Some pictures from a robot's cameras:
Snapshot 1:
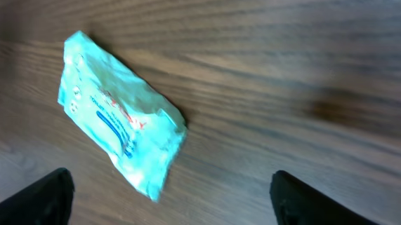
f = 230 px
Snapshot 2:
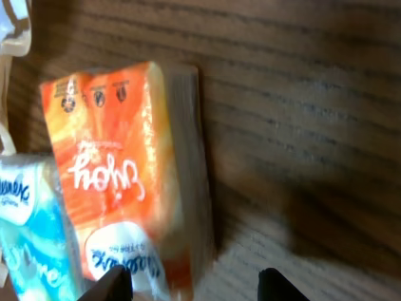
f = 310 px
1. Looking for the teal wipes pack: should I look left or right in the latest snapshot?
Left.
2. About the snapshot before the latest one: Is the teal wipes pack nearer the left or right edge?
Left.
